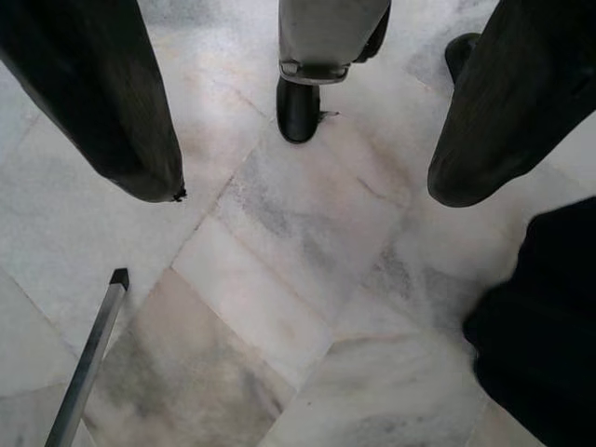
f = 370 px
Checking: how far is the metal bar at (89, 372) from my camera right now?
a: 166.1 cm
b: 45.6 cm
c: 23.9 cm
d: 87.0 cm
b
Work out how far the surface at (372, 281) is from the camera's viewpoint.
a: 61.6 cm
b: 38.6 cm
a
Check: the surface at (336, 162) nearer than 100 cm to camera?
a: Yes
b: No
a
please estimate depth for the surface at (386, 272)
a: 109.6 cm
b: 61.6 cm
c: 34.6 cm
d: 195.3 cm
b
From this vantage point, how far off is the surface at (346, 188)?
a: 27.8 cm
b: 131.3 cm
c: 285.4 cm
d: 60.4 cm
d
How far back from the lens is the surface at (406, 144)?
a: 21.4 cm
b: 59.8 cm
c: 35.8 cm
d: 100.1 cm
b
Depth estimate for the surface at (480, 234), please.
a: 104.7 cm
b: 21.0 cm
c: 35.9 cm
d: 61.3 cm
d
